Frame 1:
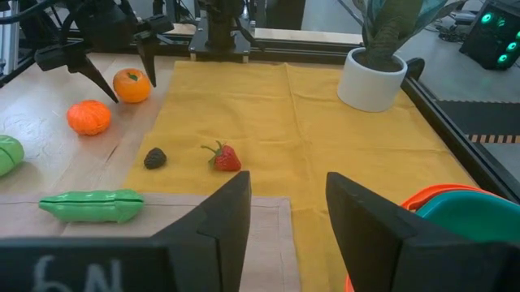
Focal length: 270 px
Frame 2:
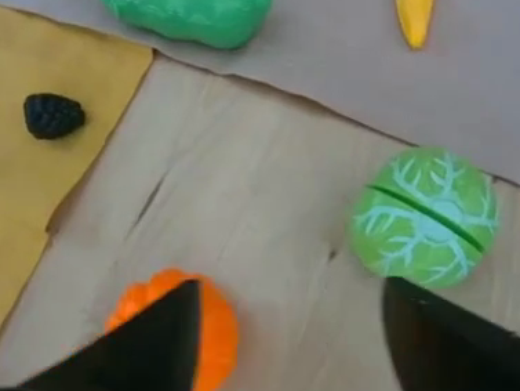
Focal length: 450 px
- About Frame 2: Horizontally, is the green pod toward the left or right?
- left
